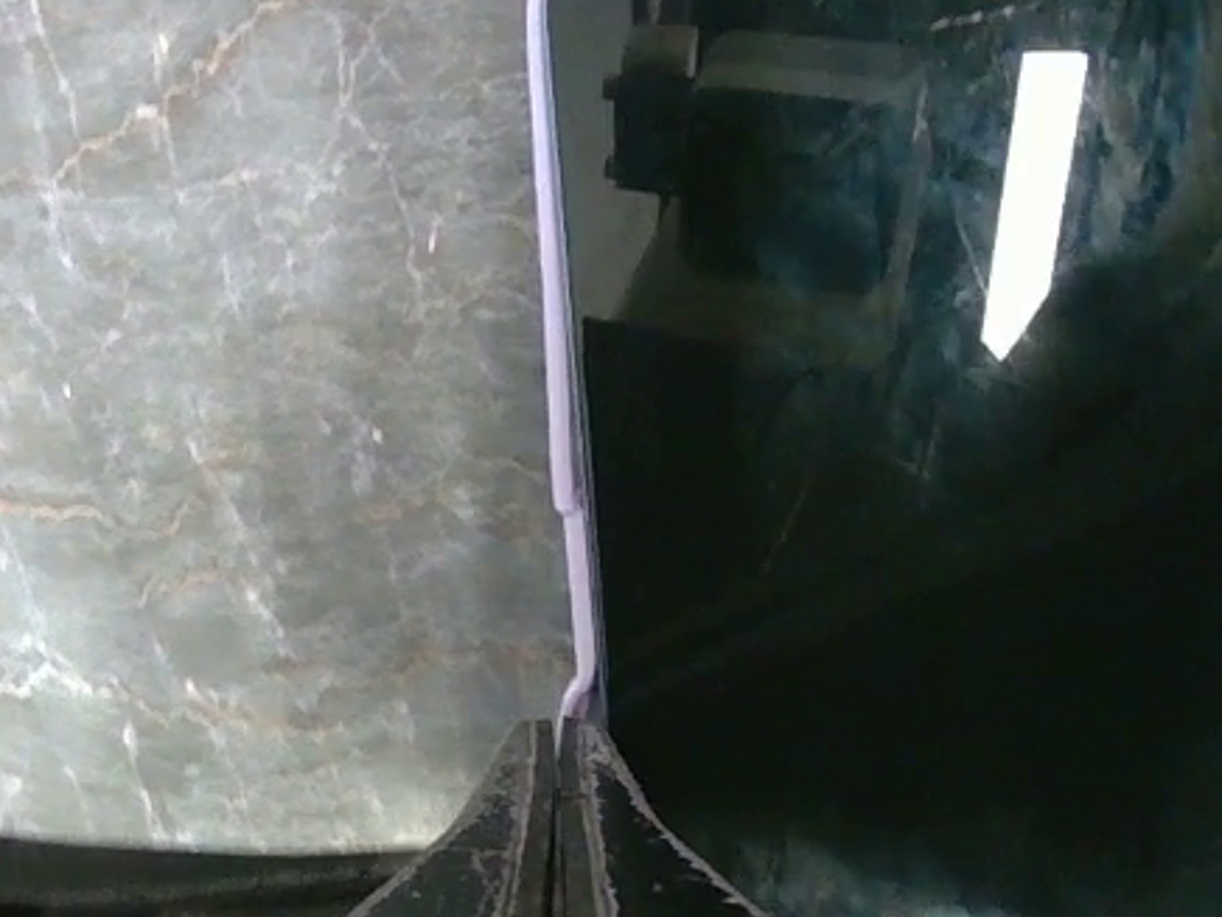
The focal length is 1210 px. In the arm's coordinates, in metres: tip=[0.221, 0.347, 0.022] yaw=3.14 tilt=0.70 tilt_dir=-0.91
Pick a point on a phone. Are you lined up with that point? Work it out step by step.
Phone: at (962, 175)
Going straight down, the gripper lands at: (604, 713)
Gap right in the image: about 0.040 m
Gap up in the image: about 0.068 m
Image right, in the arm's axes = (cos(yaw), sin(yaw)) = (cos(3.14), sin(3.14)) = (-1.000, 0.002)
Image up, in the arm's axes = (-sin(yaw), cos(yaw)) = (-0.002, -1.000)
Move = gap right * image right + gap up * image up = 0.040 * (-1.000, 0.002) + 0.068 * (-0.002, -1.000) = (-0.040, -0.068) m
Goal = tip + move = (0.221, 0.347) + (-0.040, -0.068) = (0.181, 0.279) m
Length of the move = sqrt((-0.040)^2 + (-0.068)^2) = 0.079 m
Lined up (within 0.02 m)? 0.079 >= 0.02, so no
